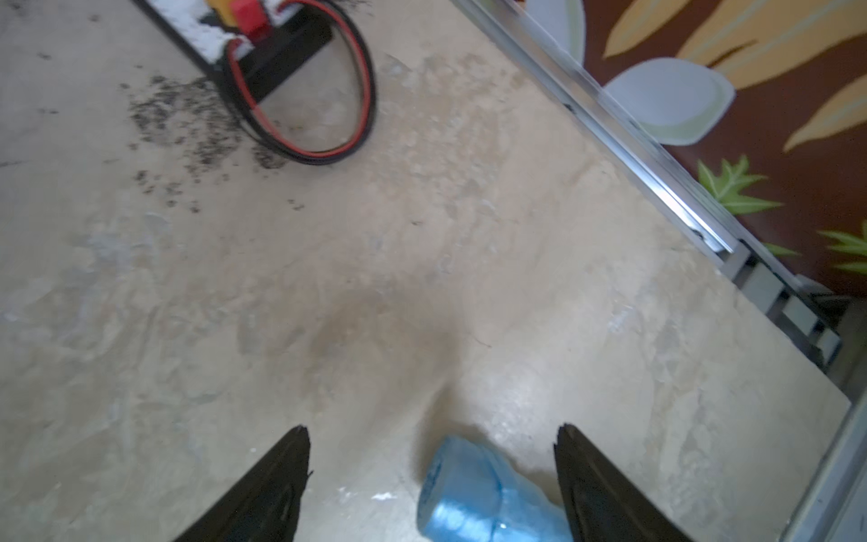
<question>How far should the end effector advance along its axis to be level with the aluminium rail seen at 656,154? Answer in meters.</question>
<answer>Approx. 0.164 m.</answer>
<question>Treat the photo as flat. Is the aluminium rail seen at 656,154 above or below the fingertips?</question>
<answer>Above.</answer>
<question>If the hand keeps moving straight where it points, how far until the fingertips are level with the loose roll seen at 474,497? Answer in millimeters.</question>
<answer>Approx. 7 mm.</answer>
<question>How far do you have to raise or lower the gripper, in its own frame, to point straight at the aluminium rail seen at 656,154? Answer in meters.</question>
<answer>Up 0.060 m.</answer>
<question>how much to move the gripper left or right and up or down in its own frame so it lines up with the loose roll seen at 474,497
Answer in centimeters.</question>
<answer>Right 1.6 cm, then down 4.1 cm.</answer>
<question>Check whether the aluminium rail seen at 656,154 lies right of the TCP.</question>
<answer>Yes.</answer>
